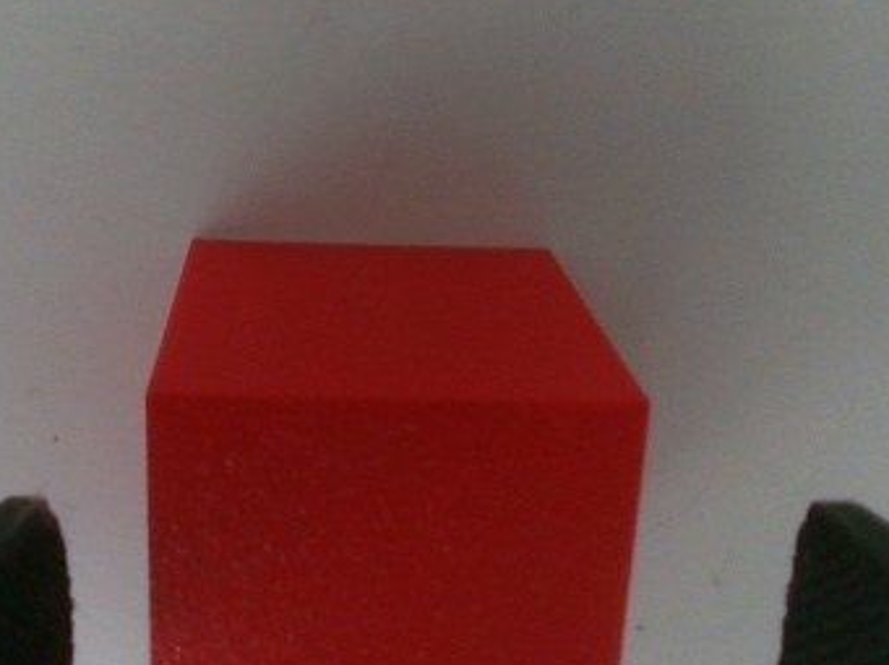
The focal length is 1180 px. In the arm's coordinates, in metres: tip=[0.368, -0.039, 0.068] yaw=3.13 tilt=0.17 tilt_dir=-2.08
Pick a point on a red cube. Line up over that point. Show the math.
Red cube: pixel (394, 507)
Going straight down, the gripper lands at: (423, 595)
Gap right in the picture ≈ -0.003 m
Gap up in the picture ≈ 0.012 m
Picture right, in the arm's axes = (cos(yaw), sin(yaw)) = (cos(3.13), sin(3.13)) = (-1.000, 0.012)
Picture up, in the arm's axes = (-sin(yaw), cos(yaw)) = (-0.012, -1.000)
Move = gap right × picture right + gap up × picture up = -0.003 × (-1.000, 0.012) + 0.012 × (-0.012, -1.000) = (0.003, -0.012) m
New position = tip + move = (0.368, -0.039) + (0.003, -0.012) = (0.371, -0.051) m
Distance to move = √(0.003² + (-0.012)²) = 0.012 m
Lined up before moving (within 0.02 m)? 0.012 < 0.02, so yes
